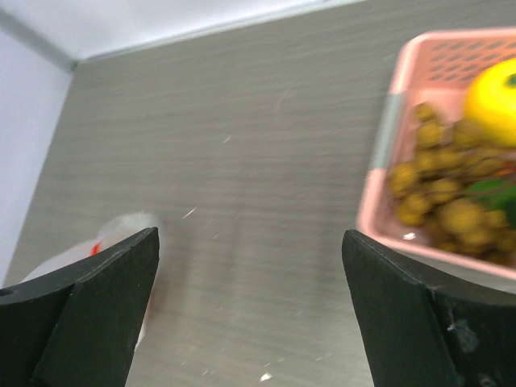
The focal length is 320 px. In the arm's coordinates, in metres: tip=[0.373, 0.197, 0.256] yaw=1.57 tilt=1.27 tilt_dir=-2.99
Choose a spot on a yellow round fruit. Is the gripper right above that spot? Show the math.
Yellow round fruit: pixel (489, 105)
Spot straight below the gripper: (345, 281)
Offset right in the picture ≈ 0.153 m
Offset up in the picture ≈ 0.136 m
Picture right, in the arm's axes = (cos(yaw), sin(yaw)) = (cos(1.57), sin(1.57)) = (0.001, 1.000)
Picture up, in the arm's axes = (-sin(yaw), cos(yaw)) = (-1.000, 0.001)
Move = offset right × picture right + offset up × picture up = 0.153 × (0.001, 1.000) + 0.136 × (-1.000, 0.001) = (-0.136, 0.153) m
Goal = tip + move = (0.373, 0.197) + (-0.136, 0.153) = (0.237, 0.350) m
Distance to move = √((-0.136)² + 0.153²) = 0.205 m
Lined up (within 0.02 m)? 0.205 ≥ 0.02, so no
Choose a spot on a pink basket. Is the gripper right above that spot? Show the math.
Pink basket: pixel (439, 62)
Spot straight below the gripper: (345, 281)
Offset right in the picture ≈ 0.128 m
Offset up in the picture ≈ 0.205 m
Picture right, in the arm's axes = (cos(yaw), sin(yaw)) = (cos(1.57), sin(1.57)) = (0.001, 1.000)
Picture up, in the arm's axes = (-sin(yaw), cos(yaw)) = (-1.000, 0.001)
Move = offset right × picture right + offset up × picture up = 0.128 × (0.001, 1.000) + 0.205 × (-1.000, 0.001) = (-0.205, 0.128) m
Goal = tip + move = (0.373, 0.197) + (-0.205, 0.128) = (0.168, 0.325) m
Distance to move = √((-0.205)² + 0.128²) = 0.242 m
Lined up (within 0.02 m)? 0.242 ≥ 0.02, so no
